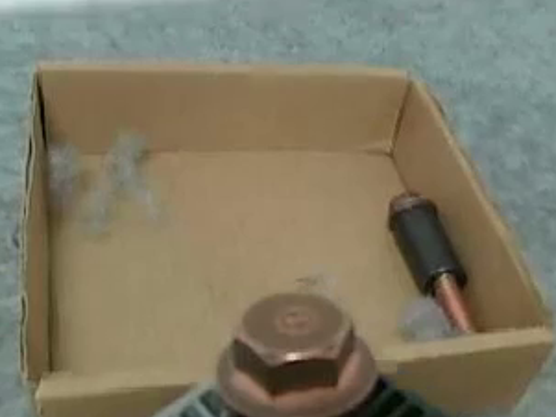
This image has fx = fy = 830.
The surface at (302, 161) vs the surface at (495, 226): how much deeper into the scene is the first? Measure in inches. Digits only. 2.9
